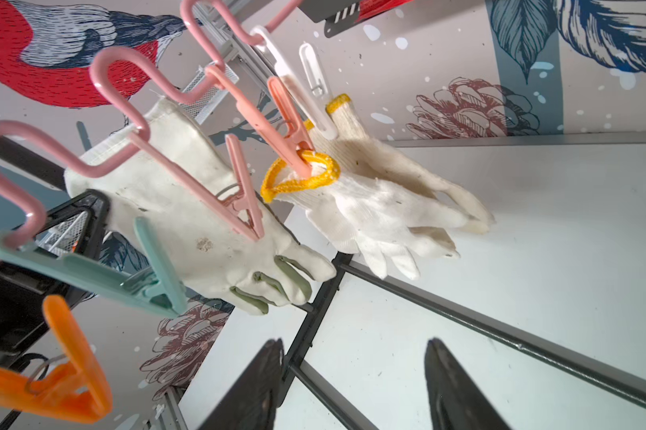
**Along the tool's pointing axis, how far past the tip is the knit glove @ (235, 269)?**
Approximately 14.1 centimeters.

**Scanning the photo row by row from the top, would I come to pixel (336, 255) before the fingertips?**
Yes.

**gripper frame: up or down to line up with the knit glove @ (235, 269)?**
Down.

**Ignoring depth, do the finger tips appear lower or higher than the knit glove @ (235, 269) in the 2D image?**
Lower.

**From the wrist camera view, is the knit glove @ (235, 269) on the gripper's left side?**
Yes.

